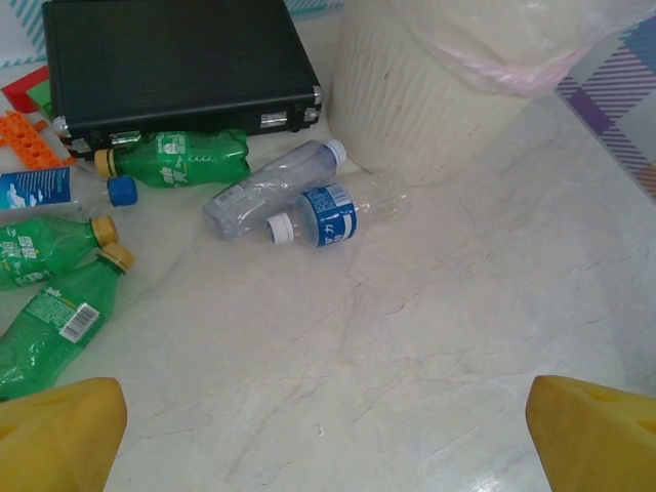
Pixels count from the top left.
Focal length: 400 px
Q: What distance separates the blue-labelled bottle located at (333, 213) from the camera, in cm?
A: roughly 42.0 centimetres
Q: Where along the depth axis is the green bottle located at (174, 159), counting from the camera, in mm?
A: roughly 422 millimetres
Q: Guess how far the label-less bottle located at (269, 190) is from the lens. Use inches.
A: roughly 17.1 inches
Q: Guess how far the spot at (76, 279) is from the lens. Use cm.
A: roughly 35.7 centimetres
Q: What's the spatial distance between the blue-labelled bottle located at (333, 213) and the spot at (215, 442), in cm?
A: roughly 24.6 centimetres
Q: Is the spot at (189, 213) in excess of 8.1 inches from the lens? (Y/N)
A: Y
